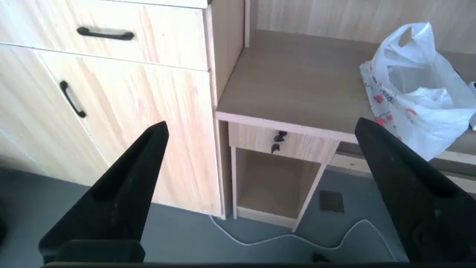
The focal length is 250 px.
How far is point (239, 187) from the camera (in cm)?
94.0
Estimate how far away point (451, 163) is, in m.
0.578
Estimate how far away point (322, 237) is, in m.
1.044
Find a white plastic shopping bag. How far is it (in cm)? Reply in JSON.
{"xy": [422, 99], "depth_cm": 46.1}
